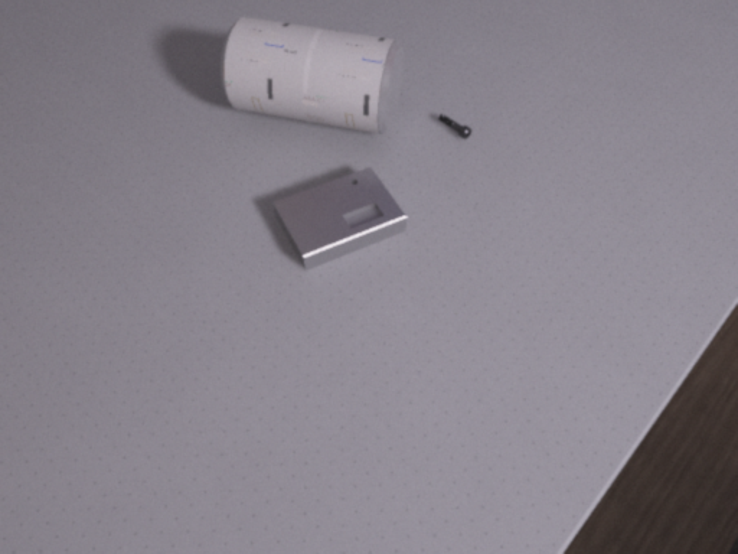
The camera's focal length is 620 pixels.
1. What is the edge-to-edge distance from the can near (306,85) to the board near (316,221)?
0.033 m.
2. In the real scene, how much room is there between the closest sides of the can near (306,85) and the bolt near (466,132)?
0.032 m.
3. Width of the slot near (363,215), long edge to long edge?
0.013 m.
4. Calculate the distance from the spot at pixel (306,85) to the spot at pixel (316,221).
0.101 m.
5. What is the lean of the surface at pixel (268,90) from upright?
11 degrees.
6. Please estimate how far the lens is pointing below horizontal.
54 degrees.
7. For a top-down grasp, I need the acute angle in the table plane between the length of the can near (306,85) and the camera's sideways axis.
15 degrees.
